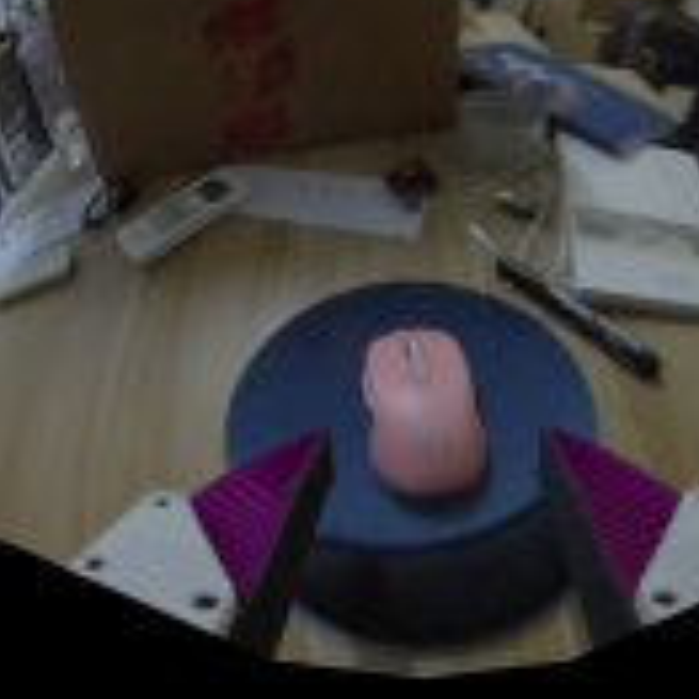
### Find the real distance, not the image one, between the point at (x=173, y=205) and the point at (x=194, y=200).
I'd say 0.022 m.

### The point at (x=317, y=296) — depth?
Estimated at 0.346 m.

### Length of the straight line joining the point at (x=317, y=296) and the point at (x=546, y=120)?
Somewhere around 0.330 m.

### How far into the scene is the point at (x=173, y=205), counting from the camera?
0.403 m, roughly.

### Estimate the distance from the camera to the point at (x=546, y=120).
0.435 m, roughly.

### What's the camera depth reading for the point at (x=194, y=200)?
The point at (x=194, y=200) sits about 0.405 m away.

